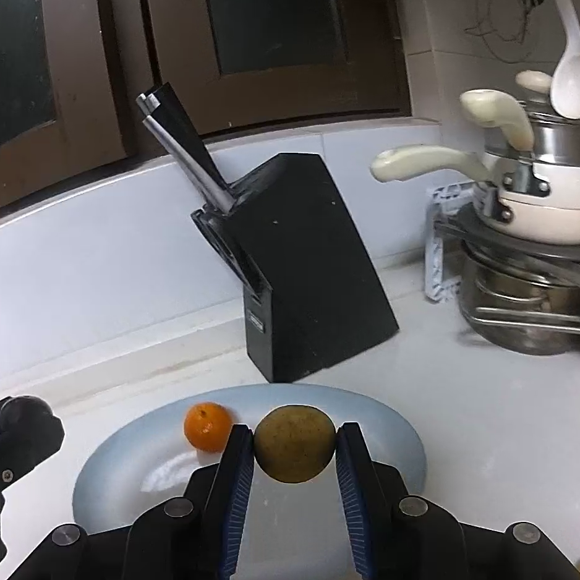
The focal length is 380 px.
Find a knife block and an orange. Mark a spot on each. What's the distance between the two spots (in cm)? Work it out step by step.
Knife block: at (306, 274), depth ~ 36.0 cm
Orange: at (208, 425), depth ~ 32.8 cm
Gap across the image ~ 16.4 cm
Depth gap = 36.0 - 32.8 = 3.2 cm
Straight-line distance = sqrt(gap across the image**2 + depth gap**2) = sqrt(16.4**2 + 3.2**2) = 16.7 cm
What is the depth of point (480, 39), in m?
0.367
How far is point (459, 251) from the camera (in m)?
0.478
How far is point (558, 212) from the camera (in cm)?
30.4
